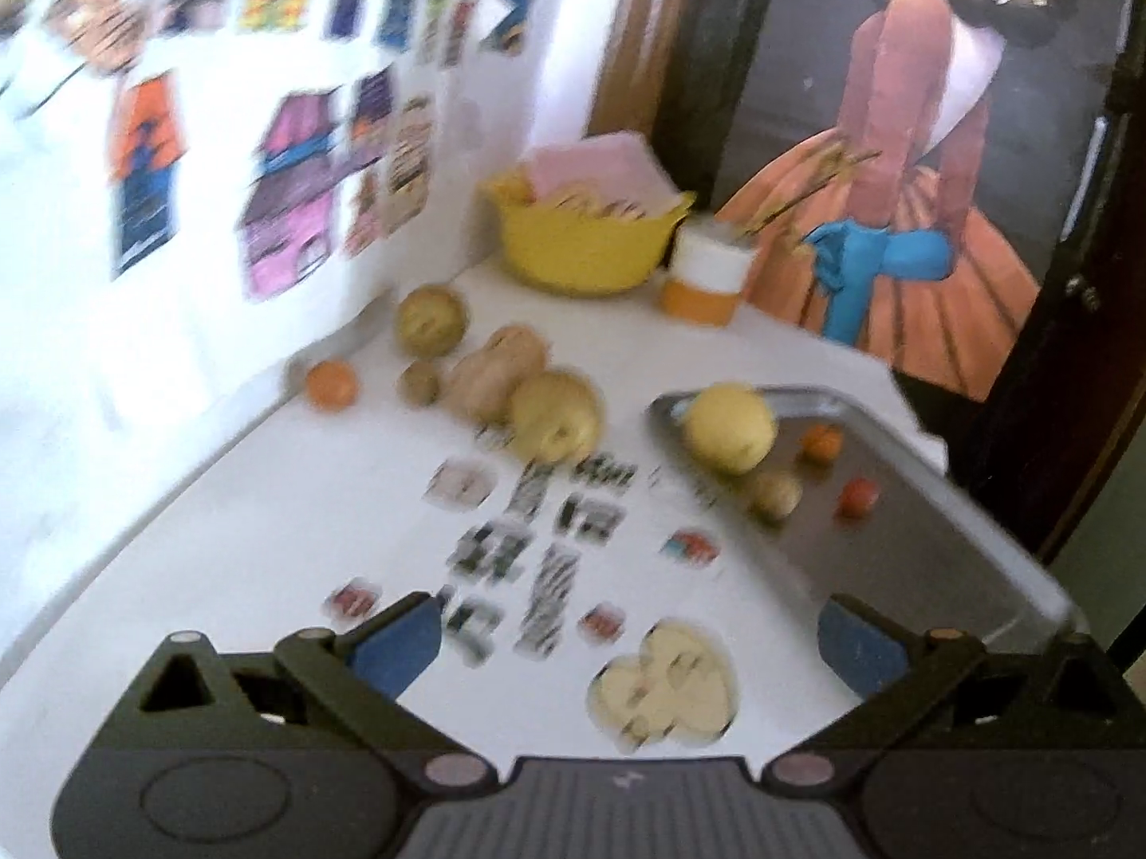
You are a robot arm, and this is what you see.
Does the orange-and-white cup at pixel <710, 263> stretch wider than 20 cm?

no

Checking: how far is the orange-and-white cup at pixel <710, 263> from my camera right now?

The orange-and-white cup at pixel <710, 263> sits 0.547 m from the camera.

